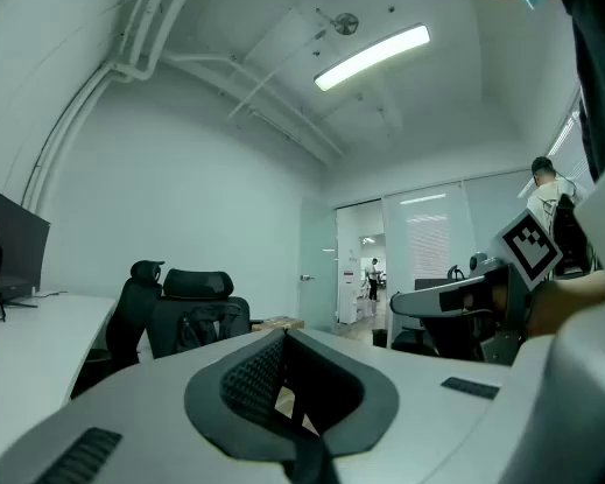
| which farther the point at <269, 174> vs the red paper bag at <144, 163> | not in this picture |
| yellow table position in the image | not visible |
